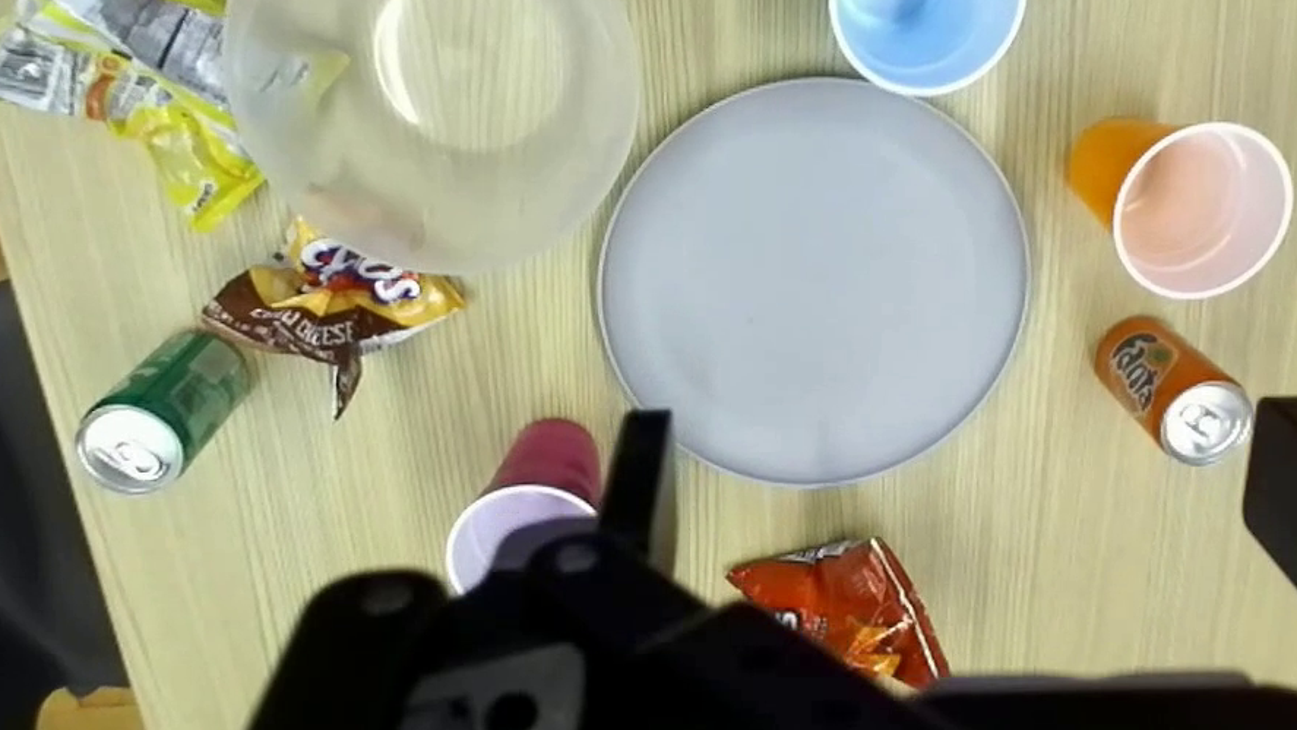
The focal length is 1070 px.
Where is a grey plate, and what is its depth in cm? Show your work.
Location: (815, 245)
Endpoints: (663, 143), (966, 418)
Apparent size = √((966 - 663)² + (418 - 143)²) = 409 px
True size ≈ 26.3 cm
Depth = focal length · true size / apparent size = 1070 · 26.3 / 409 = 68.8 cm
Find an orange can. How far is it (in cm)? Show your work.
Location: (1179, 394)
Endpoints: (1140, 423), (1206, 357)
Apparent size = √((1206 - 1140)² + (423 - 357)²) = 93 px
True size ≈ 5.6 cm
Depth = focal length · true size / apparent size = 1070 · 5.6 / 93 = 64.4 cm
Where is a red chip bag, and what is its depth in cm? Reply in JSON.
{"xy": [834, 588], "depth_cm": 72.3}
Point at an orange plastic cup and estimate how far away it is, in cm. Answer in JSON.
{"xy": [1185, 186], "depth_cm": 61.0}
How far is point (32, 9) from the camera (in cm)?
51.8
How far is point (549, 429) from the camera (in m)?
0.67
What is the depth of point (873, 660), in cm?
72.8
